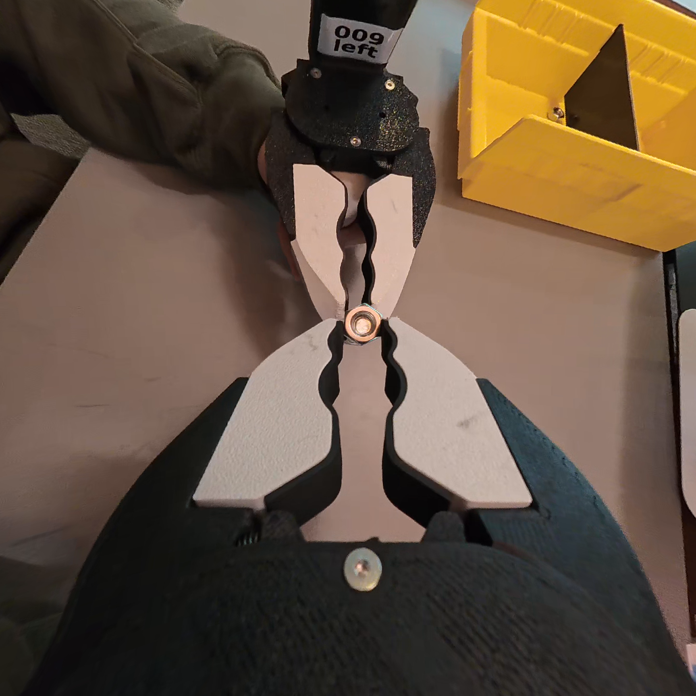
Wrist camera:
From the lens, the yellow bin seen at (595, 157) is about 25.1 centimeters away.
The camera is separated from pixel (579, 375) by 30.4 centimeters.
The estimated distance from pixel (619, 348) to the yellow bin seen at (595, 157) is 18.8 centimeters.
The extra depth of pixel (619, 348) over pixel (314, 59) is 14.7 centimeters.
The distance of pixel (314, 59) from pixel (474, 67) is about 23.0 centimeters.
